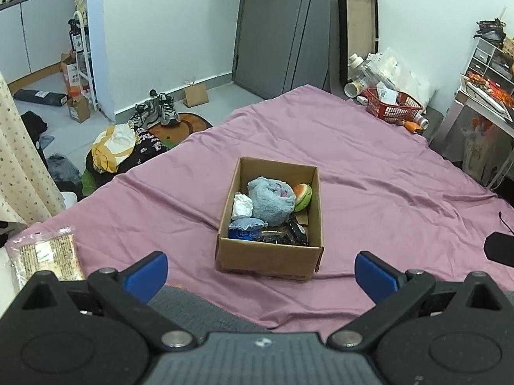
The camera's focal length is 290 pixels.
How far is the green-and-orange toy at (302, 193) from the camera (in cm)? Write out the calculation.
Physical size ≈ 5.0 cm
Edge pixels: (302, 183), (303, 210)
Size in pixels = √((303 - 302)² + (210 - 183)²) = 27 px
Distance = focal length · physical size / size in pixels = 290 · 5.0 / 27 = 53.7 cm
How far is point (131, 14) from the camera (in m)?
1.126
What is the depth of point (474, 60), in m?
0.806
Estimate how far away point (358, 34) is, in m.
1.075
